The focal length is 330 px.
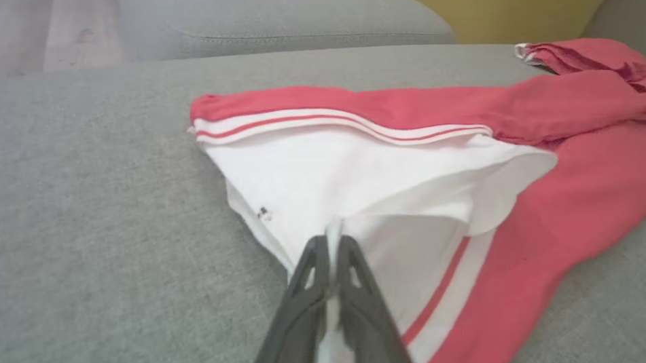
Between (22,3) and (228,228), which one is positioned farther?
(22,3)

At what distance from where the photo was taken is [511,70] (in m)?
0.376

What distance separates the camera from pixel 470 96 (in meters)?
0.231

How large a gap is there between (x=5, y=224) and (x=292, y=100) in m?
0.143

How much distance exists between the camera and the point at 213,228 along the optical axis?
0.148 metres

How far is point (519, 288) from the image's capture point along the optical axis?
129 millimetres

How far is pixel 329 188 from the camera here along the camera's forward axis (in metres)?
0.144

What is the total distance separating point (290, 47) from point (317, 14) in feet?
0.272

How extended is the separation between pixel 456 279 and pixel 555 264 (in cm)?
4.6

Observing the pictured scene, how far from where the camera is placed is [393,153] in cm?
17.0

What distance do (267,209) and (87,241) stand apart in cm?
7.6

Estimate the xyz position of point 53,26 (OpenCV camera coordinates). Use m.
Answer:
(-0.971, -0.561, 1.236)

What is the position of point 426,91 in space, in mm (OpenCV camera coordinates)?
(70, -61, 230)

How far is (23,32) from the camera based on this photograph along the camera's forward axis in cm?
117.3

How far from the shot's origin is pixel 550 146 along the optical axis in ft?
0.745

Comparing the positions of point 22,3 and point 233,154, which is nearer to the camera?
point 233,154

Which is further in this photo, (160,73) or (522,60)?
(522,60)

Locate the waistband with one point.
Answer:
(331, 232)
